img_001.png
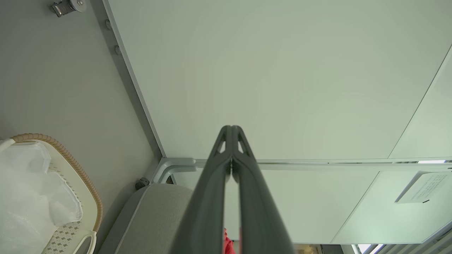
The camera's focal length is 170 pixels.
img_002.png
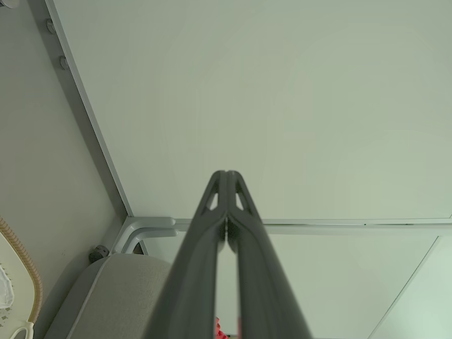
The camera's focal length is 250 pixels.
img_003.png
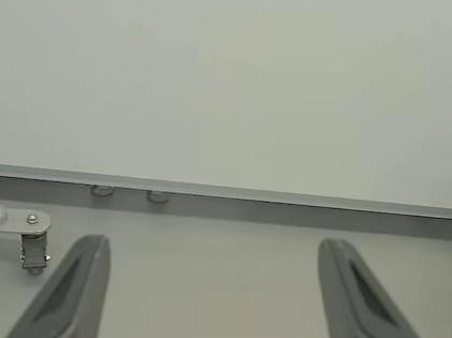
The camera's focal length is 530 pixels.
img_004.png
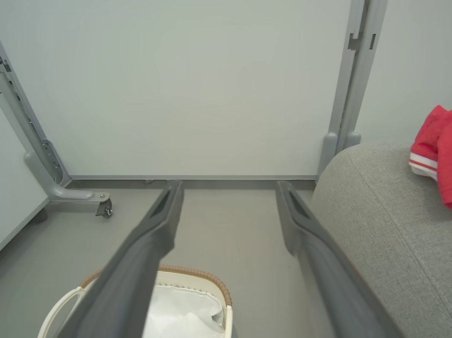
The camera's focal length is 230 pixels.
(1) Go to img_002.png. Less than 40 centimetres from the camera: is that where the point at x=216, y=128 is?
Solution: nope
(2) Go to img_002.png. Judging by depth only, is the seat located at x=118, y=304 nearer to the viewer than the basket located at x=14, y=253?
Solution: nope
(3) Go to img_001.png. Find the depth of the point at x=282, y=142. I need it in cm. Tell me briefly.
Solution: The camera is 78.5 centimetres from the point at x=282, y=142.
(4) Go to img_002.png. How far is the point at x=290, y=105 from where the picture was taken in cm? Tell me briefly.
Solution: It's about 62.9 centimetres away.
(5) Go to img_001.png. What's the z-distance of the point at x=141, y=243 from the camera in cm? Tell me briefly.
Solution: Roughly 52.4 centimetres from the viewpoint.
